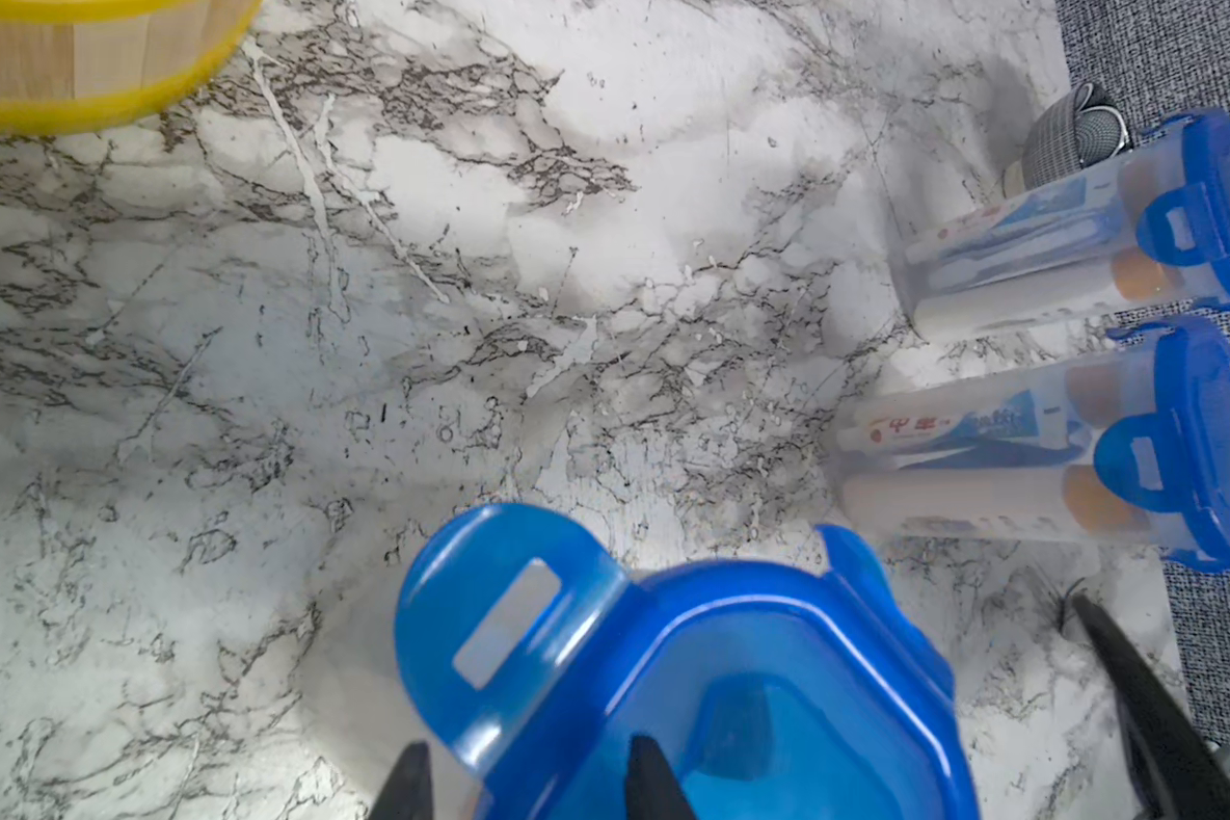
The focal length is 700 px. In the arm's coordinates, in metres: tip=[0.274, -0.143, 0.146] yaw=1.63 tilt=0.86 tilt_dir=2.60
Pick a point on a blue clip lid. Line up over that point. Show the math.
Blue clip lid: at (801, 778)
Spot straight below the gripper: (516, 771)
Error right in the image ≈ 0.036 m
Error up in the image ≈ -0.002 m
Image right, in the arm's axes = (cos(yaw), sin(yaw)) = (cos(1.63), sin(1.63)) = (-0.059, 0.998)
Image up, in the arm's axes = (-sin(yaw), cos(yaw)) = (-0.998, -0.059)
Move = error right × image right + error up × image up = 0.036 × (-0.059, 0.998) + (-0.002) × (-0.998, -0.059) = (0.000, 0.036) m
Goal = tip + move = (0.274, -0.143) + (0.000, 0.036) = (0.274, -0.107) m
Length of the move = √(0.000² + 0.036²) = 0.036 m
Lined up to begin with (within 0.02 m)? 0.036 ≥ 0.02, so no
